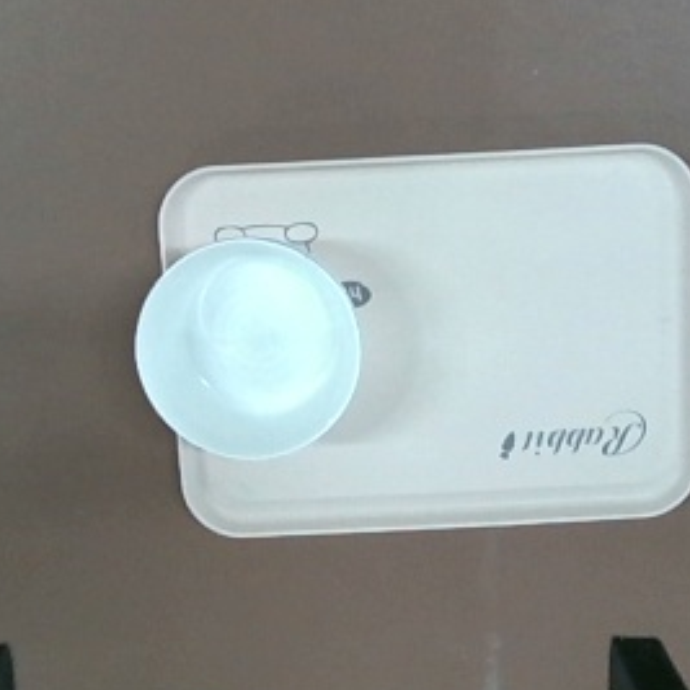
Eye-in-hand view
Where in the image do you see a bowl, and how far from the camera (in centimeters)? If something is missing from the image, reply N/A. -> (249, 352), 57.1 centimeters
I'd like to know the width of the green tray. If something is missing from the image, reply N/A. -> N/A
